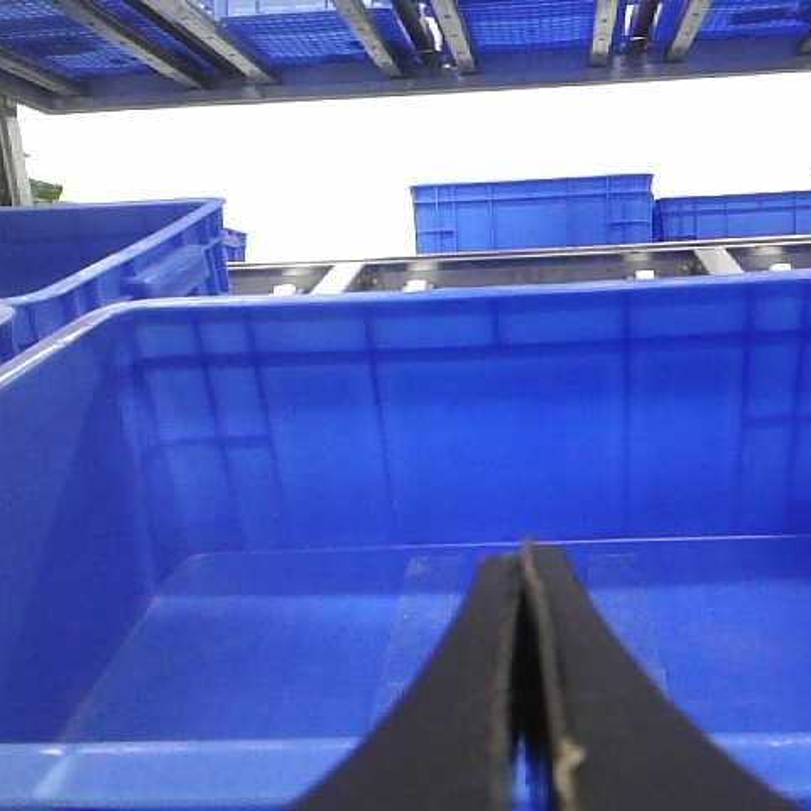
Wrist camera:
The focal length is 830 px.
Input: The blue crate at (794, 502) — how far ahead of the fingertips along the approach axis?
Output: Along the tool axis, the blue crate at (794, 502) sits beyond the tool tip by 0.334 m.
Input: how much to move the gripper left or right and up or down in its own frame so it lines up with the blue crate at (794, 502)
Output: To center the blue crate at (794, 502) on the tool axis, the gripper moves 0.162 m to the right and 0.163 m down.
